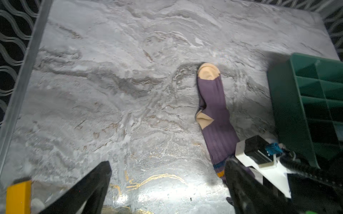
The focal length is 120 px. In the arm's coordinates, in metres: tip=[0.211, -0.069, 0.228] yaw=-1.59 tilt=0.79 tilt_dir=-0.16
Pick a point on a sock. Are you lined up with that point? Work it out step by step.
Sock: pixel (213, 111)
Where the gripper would land, going straight down: (154, 151)
Offset right in the image ≈ 0.166 m
Offset up in the image ≈ 0.101 m
Image right, in the arm's axes = (cos(yaw), sin(yaw)) = (cos(-1.59), sin(-1.59)) = (-0.019, -1.000)
Image up, in the arm's axes = (-sin(yaw), cos(yaw)) = (1.000, -0.019)
Move = offset right * image right + offset up * image up = 0.166 * (-0.019, -1.000) + 0.101 * (1.000, -0.019) = (0.098, -0.168) m
Target = tip + move = (0.211, -0.069) + (0.098, -0.168) = (0.309, -0.237) m
Length of the move = sqrt(0.098^2 + (-0.168)^2) = 0.194 m
Lined up (within 0.02 m)? 0.194 >= 0.02, so no
